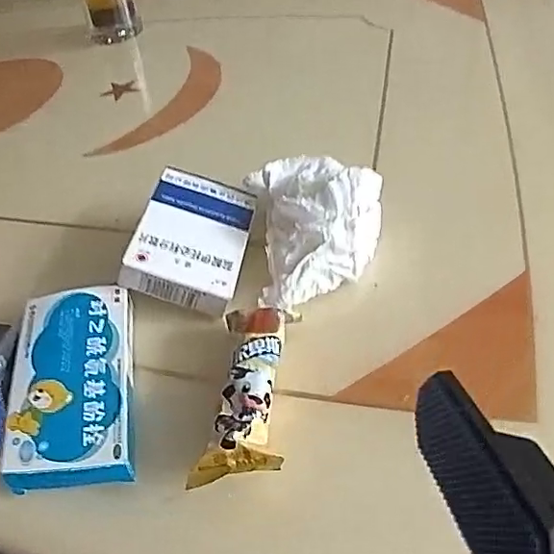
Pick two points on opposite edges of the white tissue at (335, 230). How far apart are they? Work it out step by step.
Actual span ≈ 6.4 cm
Edge pixels: (266, 239), (381, 225)
Span in pixels = sqrt((381 - 266)^2 + (239 - 225)^2) = 116 px
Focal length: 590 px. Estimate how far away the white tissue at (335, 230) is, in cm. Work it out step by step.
Depth = focal length * actual span / span in pixels = 590 * 6.4 / 116 = 32.6 cm
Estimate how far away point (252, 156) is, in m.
0.435
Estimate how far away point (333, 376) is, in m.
0.281
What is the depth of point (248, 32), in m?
0.613
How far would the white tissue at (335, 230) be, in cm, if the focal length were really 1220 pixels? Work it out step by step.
Depth = focal length * actual span / span in pixels = 1220 * 6.4 / 116 = 67.3 cm
